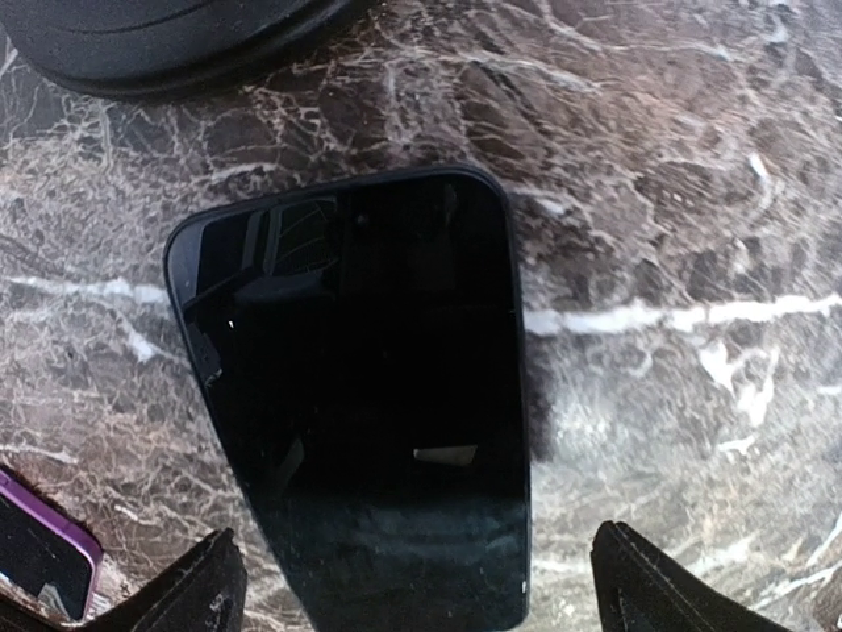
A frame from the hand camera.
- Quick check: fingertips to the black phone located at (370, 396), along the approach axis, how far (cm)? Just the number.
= 1.6
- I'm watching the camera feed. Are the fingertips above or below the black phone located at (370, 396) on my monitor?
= below
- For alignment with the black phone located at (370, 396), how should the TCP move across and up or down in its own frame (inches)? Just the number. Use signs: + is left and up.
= (0.4, 1.3)
